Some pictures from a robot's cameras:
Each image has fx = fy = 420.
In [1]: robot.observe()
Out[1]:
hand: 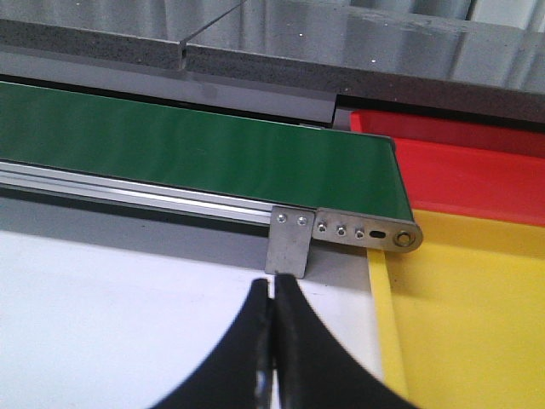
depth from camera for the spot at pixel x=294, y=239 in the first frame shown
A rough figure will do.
33 centimeters
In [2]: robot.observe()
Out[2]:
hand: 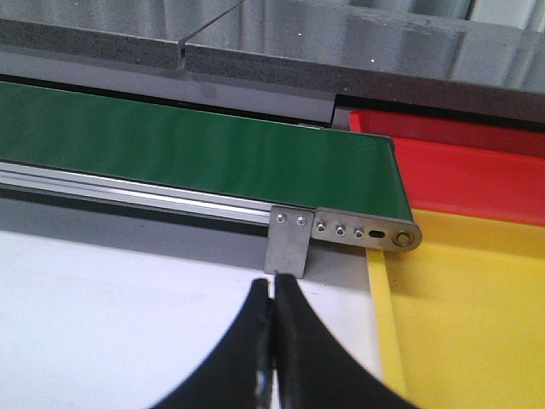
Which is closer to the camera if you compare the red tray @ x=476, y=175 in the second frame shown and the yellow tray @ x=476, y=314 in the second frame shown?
the yellow tray
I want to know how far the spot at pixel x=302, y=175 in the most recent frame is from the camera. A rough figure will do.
36 centimeters
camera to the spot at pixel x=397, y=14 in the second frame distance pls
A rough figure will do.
102 centimeters
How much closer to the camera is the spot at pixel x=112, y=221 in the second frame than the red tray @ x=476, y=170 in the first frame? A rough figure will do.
16 centimeters
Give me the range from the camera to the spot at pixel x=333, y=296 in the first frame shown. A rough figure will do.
34 centimeters
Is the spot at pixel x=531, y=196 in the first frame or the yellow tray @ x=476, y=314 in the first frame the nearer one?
the yellow tray @ x=476, y=314 in the first frame
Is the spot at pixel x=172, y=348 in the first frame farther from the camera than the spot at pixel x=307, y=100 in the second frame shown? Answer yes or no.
no
